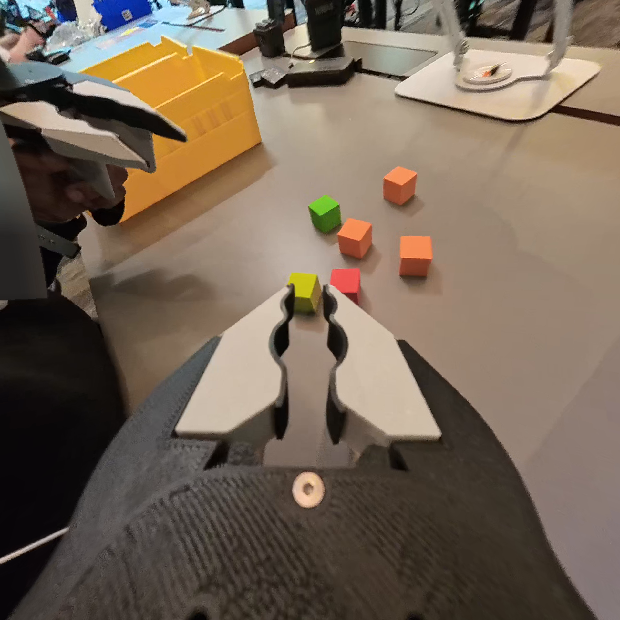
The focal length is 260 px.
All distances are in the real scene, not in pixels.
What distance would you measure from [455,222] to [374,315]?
0.136 m

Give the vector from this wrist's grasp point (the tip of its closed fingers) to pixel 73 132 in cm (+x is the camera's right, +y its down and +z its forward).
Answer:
(-15.8, -10.4, 2.1)

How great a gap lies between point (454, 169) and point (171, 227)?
0.371 m

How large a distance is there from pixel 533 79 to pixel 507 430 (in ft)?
1.553

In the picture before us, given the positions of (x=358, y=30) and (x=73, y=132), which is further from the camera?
(x=358, y=30)

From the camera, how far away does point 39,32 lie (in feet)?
4.736

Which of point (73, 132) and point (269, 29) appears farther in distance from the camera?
point (269, 29)

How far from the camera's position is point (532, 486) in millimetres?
151

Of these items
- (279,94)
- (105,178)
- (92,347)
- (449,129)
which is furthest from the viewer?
(279,94)

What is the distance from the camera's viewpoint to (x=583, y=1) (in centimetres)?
205.3

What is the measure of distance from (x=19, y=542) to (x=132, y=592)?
0.565 ft

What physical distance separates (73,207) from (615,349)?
1.532 feet

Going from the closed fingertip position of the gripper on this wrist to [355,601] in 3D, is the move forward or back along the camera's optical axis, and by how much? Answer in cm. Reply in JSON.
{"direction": "back", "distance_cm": 11.5}

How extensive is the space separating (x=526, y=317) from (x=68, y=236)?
46.6 centimetres

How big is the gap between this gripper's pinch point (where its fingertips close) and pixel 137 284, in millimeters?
267

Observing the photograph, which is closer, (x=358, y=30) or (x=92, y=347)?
(x=92, y=347)

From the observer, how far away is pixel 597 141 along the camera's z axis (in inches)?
11.01

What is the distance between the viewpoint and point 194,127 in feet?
1.191

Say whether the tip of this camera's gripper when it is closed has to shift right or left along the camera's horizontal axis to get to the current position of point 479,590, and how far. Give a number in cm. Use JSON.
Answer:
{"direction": "right", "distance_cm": 2.5}

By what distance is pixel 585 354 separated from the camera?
180mm

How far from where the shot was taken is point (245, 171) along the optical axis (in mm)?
401

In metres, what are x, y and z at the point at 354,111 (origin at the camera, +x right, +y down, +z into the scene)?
(0.073, -0.324, 0.425)

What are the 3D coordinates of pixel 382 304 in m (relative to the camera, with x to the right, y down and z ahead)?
(0.065, -0.005, 0.234)

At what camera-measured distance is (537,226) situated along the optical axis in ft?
0.792

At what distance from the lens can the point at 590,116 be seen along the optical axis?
30.3cm

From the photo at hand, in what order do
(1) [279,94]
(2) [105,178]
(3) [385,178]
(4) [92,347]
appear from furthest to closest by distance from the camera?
(1) [279,94] > (3) [385,178] > (4) [92,347] > (2) [105,178]

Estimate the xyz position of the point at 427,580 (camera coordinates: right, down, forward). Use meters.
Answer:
(0.018, 0.041, 0.040)
